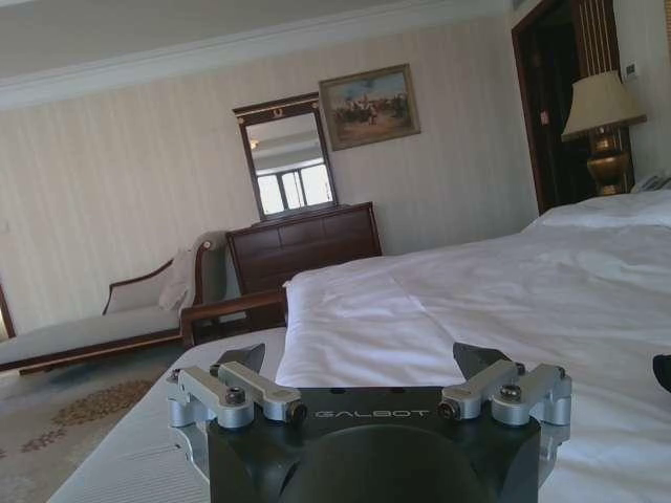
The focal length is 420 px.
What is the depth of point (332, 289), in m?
1.31
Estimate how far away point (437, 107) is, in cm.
367.1
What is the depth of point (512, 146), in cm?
374.2
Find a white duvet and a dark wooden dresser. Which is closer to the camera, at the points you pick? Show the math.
White duvet: pixel (571, 292), depth ≈ 77.2 cm
Dark wooden dresser: pixel (271, 250), depth ≈ 319.7 cm
Compare the depths: 77.2 < 319.7
Closer: white duvet
